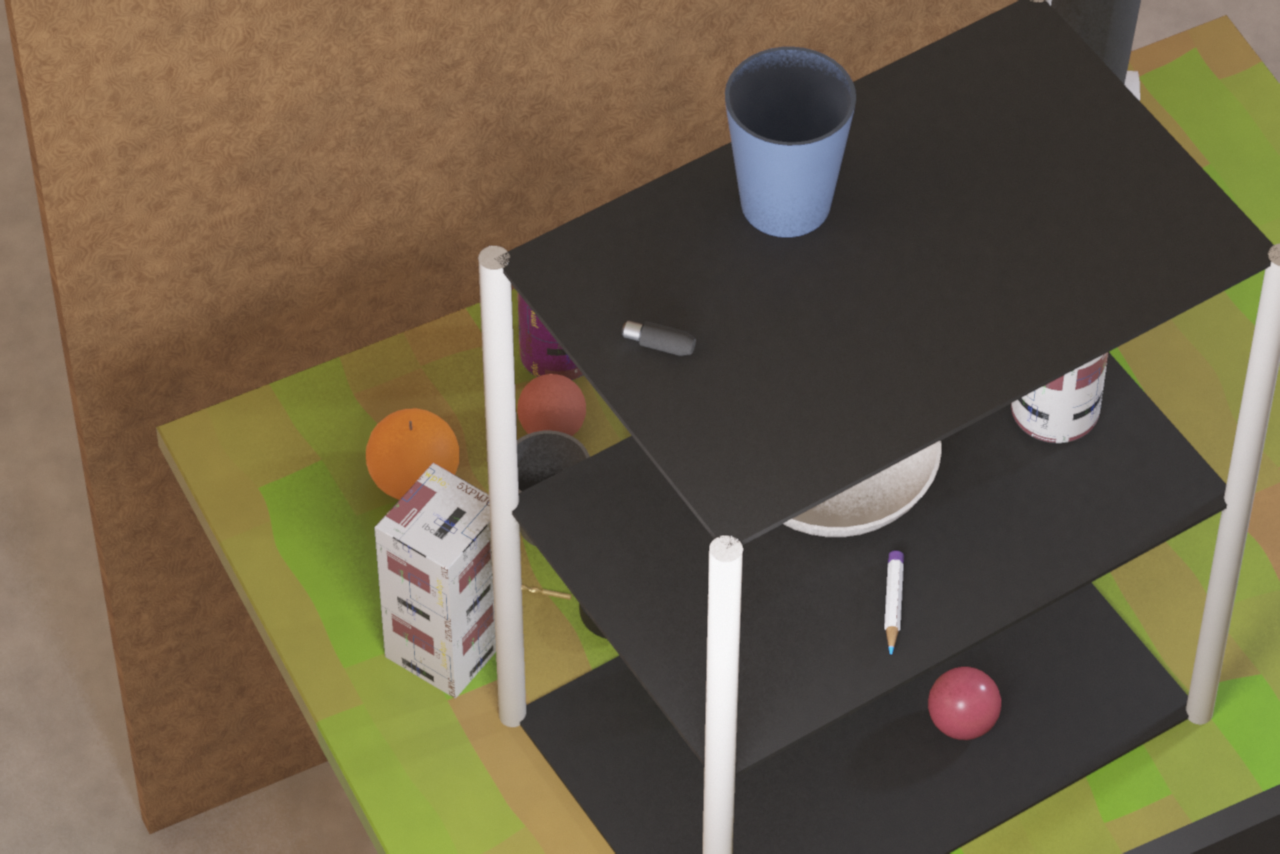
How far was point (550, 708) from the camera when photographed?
351.9 centimetres

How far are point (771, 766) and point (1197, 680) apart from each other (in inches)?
13.34

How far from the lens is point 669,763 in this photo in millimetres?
3489

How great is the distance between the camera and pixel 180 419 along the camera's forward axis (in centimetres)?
369.6

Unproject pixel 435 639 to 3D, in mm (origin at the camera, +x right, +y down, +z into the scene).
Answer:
(-160, 166, 3480)

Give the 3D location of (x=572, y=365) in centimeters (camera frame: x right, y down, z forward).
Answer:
(-5.6, -5.1, 369.9)

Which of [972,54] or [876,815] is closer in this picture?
[972,54]

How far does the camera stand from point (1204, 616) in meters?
3.410

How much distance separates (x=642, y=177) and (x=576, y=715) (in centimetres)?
74.0

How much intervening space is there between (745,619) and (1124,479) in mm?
309

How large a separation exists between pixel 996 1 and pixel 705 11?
13.18 inches

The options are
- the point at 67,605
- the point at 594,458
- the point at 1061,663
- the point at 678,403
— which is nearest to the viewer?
the point at 678,403

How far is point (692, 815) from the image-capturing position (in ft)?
11.352

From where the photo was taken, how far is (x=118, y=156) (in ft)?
12.250

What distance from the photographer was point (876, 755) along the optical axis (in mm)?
3493

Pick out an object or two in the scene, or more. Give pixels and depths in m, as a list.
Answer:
- cup [788,136]: 3.083 m
- ball [551,405]: 3.639 m

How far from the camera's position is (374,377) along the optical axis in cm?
372.3
